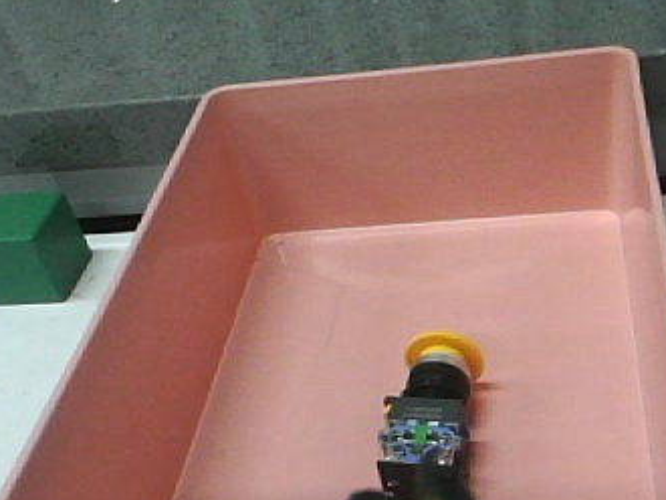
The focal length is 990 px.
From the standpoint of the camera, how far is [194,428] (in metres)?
0.493

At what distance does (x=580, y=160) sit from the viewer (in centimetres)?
55.4

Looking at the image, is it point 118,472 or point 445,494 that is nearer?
point 445,494

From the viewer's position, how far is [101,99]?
0.606 meters

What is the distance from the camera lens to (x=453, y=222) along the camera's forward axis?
59.1cm

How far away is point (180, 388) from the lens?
0.483m

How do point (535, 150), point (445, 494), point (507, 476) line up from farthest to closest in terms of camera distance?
point (535, 150)
point (507, 476)
point (445, 494)

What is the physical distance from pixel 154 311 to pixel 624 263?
25.1 centimetres

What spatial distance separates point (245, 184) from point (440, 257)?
0.124 m

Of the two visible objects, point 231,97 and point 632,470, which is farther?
point 231,97

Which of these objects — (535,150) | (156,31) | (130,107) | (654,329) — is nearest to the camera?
(654,329)

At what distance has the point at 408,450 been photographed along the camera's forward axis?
0.421 meters

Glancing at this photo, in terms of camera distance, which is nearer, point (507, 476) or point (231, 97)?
point (507, 476)

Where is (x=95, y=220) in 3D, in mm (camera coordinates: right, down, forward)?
(-154, -19, 661)

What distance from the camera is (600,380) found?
18.46 inches

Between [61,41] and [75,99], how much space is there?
0.097m

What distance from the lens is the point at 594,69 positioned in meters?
0.528

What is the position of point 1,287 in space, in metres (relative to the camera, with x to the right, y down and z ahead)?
(-0.198, 0.023, 0.612)

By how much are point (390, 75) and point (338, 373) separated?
0.540ft

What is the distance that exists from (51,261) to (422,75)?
0.246m

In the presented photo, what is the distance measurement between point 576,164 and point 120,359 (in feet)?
0.909

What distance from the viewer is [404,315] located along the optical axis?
0.534 m

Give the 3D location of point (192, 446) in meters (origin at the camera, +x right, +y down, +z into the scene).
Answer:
(-0.068, 0.096, 0.487)
